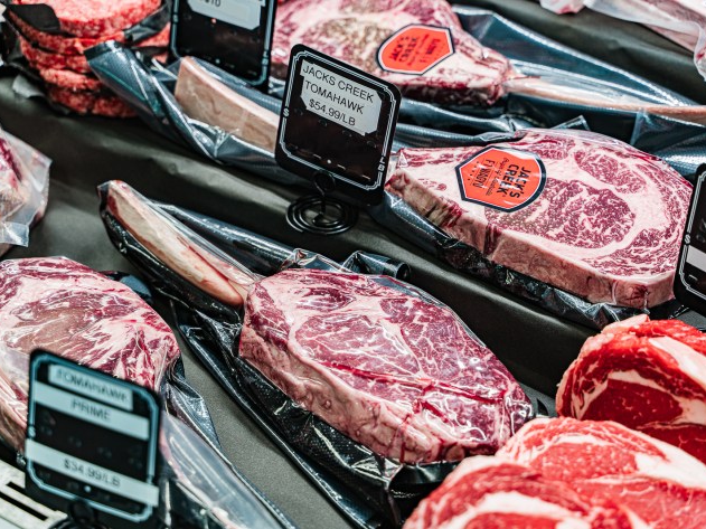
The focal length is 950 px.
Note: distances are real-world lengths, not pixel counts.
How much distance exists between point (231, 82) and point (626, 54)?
1217mm

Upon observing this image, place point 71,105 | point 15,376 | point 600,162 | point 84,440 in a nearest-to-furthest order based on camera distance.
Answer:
point 84,440 < point 15,376 < point 600,162 < point 71,105

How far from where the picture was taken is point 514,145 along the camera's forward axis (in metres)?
2.50

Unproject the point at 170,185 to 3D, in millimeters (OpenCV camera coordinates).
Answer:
(-523, -228, 2712)

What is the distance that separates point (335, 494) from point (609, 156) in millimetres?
1121

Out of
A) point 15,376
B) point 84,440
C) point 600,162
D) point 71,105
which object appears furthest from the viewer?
point 71,105

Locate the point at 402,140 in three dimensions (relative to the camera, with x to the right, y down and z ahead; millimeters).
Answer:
(137, -346, 2639)

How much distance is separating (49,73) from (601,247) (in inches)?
65.2

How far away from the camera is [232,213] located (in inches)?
104

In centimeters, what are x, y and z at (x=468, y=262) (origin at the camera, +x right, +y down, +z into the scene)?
(28, -1, 234)

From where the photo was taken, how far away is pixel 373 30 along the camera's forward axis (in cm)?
292

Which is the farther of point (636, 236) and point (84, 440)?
point (636, 236)

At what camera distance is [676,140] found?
103 inches

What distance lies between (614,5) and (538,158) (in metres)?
0.86

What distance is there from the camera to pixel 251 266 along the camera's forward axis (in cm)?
246

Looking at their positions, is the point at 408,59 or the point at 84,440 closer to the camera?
the point at 84,440

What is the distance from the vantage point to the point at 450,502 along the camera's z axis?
153 cm

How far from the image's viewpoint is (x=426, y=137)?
8.57ft

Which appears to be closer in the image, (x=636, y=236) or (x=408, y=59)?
(x=636, y=236)

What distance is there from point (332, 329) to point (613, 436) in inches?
25.3

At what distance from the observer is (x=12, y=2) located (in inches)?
111

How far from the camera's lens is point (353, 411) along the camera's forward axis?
1902 mm

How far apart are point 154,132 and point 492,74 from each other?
1008 mm
